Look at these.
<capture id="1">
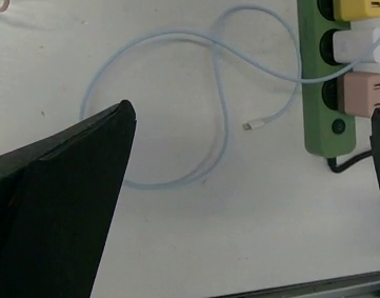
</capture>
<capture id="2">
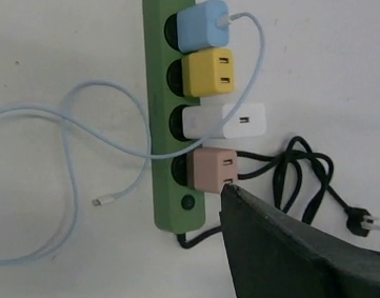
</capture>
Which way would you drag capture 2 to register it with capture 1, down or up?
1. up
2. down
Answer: 1
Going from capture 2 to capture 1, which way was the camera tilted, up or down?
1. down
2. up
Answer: 1
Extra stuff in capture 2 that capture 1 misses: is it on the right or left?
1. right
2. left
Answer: 1
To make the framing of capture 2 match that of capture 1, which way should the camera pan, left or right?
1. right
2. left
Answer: 2
